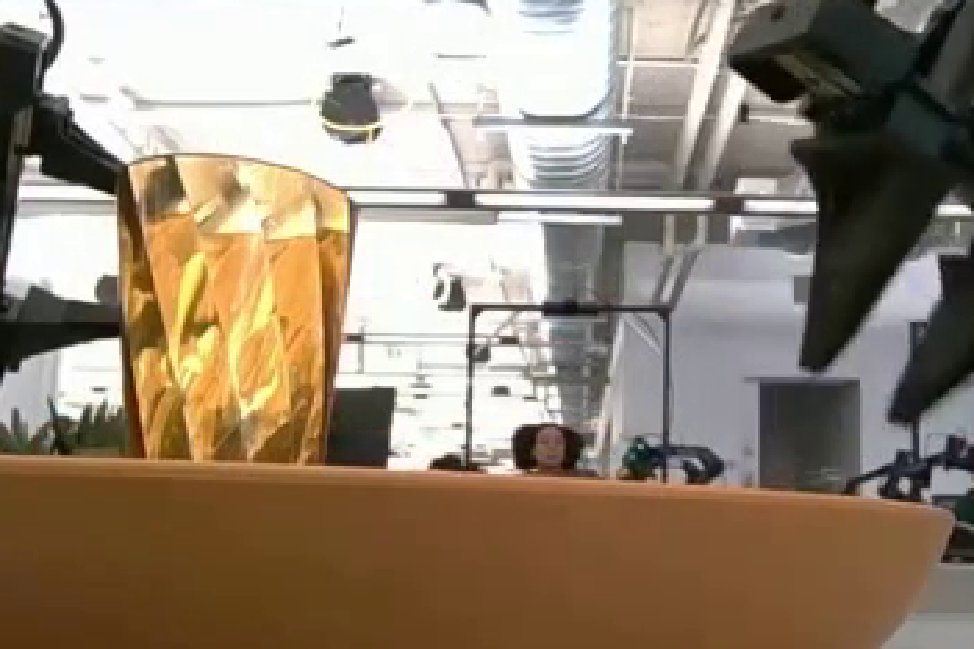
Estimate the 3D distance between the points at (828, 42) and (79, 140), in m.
0.370
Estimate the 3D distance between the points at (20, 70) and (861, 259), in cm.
35.8
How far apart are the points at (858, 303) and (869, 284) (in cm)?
0.7
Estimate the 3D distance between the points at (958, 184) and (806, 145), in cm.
5.5
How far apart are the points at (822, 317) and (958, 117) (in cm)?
7.5
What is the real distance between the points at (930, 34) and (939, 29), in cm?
0.4
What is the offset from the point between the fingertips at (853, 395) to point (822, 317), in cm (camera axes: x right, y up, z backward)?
-1.6, 2.5, 1.8
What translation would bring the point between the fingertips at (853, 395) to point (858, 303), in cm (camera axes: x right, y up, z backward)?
-0.6, 2.8, 2.5
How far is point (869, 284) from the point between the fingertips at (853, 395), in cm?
4.4
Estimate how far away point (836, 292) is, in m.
0.292
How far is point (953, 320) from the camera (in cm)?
32.5
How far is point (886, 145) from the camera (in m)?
0.264
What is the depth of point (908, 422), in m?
0.319
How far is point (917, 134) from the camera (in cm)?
27.5
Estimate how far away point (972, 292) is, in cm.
32.4
